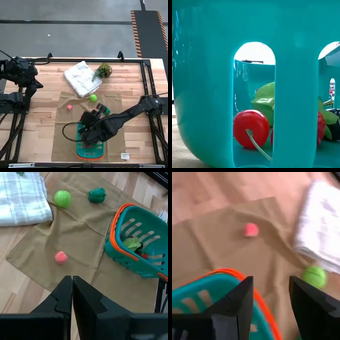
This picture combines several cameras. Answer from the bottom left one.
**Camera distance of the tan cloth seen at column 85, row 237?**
18.4 inches

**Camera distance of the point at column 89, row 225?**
19.0 inches

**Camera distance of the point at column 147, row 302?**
19.9 inches

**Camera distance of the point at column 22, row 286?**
13.6 inches

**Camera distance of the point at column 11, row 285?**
13.1 inches

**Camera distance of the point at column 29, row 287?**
13.8 inches

